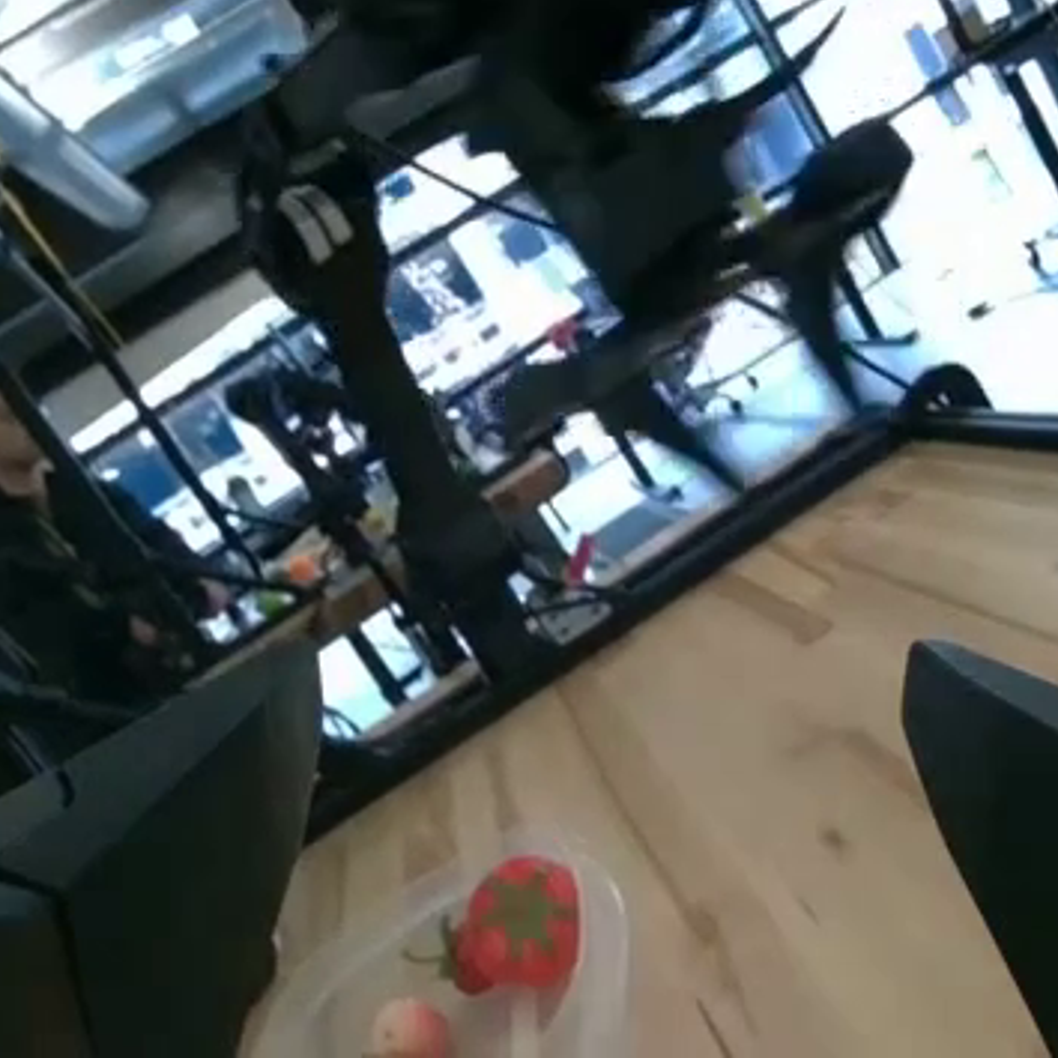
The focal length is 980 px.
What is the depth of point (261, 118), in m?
0.542
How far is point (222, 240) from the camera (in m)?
4.231
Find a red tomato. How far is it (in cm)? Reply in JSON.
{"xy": [515, 939], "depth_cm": 40.4}
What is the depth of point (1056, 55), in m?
3.468
